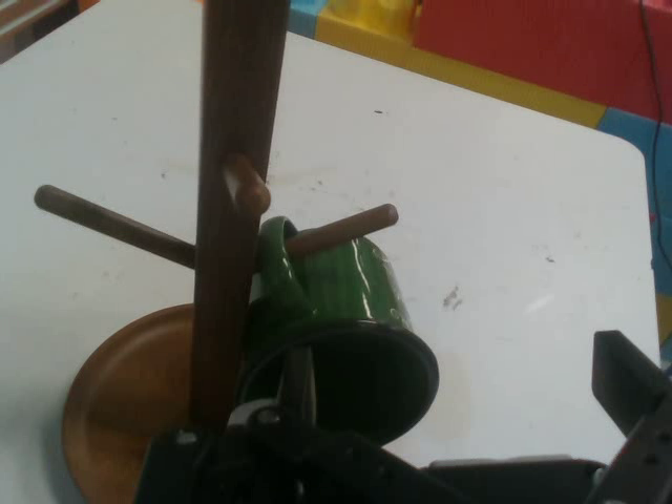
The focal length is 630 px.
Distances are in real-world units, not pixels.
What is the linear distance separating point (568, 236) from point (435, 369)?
0.311 meters

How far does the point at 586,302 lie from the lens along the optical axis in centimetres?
49.0

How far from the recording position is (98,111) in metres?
0.542

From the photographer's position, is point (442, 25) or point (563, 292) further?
point (442, 25)

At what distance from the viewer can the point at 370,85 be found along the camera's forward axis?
0.650 metres

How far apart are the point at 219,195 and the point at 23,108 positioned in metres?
0.383

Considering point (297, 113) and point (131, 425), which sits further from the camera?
point (297, 113)

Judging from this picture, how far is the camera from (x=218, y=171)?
21.8 cm

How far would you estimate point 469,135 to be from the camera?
61.9 centimetres

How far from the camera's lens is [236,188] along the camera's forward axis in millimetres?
176

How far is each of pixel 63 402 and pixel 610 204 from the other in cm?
47.9

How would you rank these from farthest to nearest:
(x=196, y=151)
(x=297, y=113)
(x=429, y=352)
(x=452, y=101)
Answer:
(x=452, y=101) > (x=297, y=113) > (x=196, y=151) > (x=429, y=352)

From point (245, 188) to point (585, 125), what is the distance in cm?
87.4

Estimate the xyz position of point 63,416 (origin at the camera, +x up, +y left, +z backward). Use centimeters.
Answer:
(-8.5, 14.0, -33.0)

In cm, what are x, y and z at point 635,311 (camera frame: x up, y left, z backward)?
(-4.6, -23.0, -49.3)

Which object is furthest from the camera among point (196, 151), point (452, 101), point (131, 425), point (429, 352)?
point (452, 101)

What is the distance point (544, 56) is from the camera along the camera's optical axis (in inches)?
34.56

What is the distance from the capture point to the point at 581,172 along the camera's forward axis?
61.1 cm

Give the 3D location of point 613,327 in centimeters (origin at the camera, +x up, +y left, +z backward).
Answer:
(-5.6, -20.6, -47.6)

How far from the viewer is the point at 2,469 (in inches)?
12.88

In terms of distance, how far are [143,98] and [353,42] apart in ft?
1.502

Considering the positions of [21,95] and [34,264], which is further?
[21,95]

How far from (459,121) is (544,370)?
290 mm
